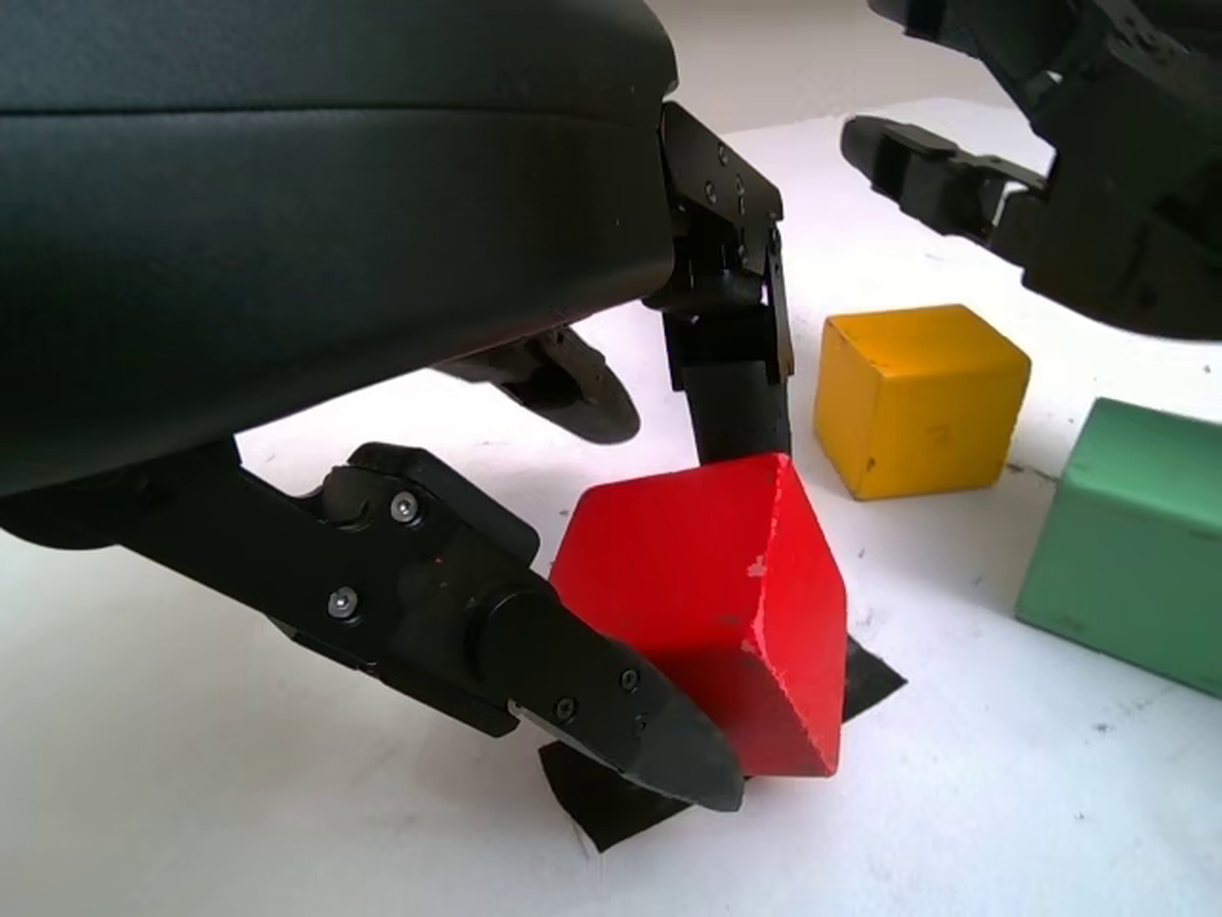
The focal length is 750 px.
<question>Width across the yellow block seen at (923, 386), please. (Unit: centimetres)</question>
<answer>6.4 centimetres.</answer>
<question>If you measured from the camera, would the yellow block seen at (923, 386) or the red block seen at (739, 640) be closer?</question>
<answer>The red block.</answer>
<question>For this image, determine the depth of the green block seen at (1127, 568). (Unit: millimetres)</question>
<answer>171 millimetres.</answer>
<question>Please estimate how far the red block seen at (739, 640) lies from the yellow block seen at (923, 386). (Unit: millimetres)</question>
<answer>128 millimetres.</answer>
